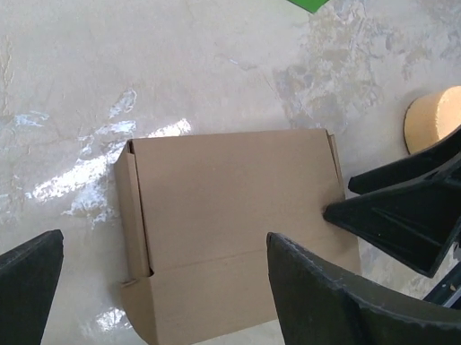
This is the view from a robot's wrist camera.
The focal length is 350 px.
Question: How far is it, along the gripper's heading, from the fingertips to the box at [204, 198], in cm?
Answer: 7.4

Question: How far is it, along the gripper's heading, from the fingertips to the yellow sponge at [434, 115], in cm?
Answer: 22.0

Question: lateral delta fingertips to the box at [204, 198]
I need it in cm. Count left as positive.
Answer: -2.4

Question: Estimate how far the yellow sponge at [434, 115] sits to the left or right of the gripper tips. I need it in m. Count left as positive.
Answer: -0.283

